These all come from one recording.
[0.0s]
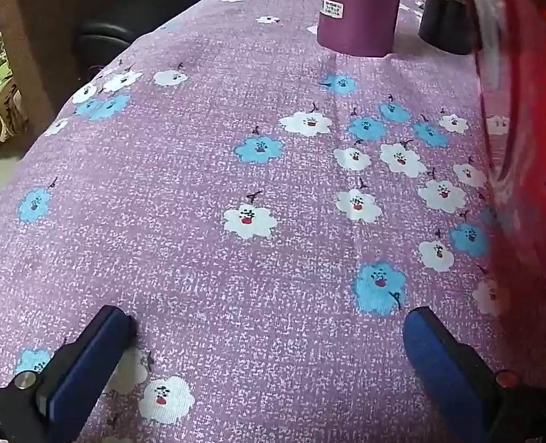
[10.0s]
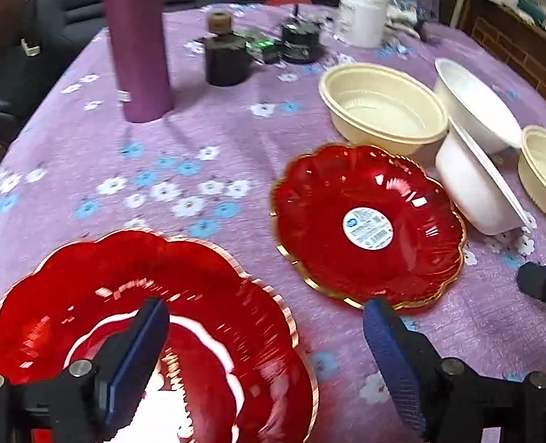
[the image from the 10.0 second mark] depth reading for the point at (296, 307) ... 22.5 cm
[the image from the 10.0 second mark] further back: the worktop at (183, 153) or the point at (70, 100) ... The point at (70, 100)
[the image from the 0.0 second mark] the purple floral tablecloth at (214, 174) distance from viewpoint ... 15.1 cm
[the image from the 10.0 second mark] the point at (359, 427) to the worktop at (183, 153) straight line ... 28.4 cm
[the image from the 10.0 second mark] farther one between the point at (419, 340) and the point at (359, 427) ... The point at (359, 427)
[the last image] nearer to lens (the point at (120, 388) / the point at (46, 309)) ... The point at (120, 388)
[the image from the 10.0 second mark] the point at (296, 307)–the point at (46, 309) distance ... 17.6 cm
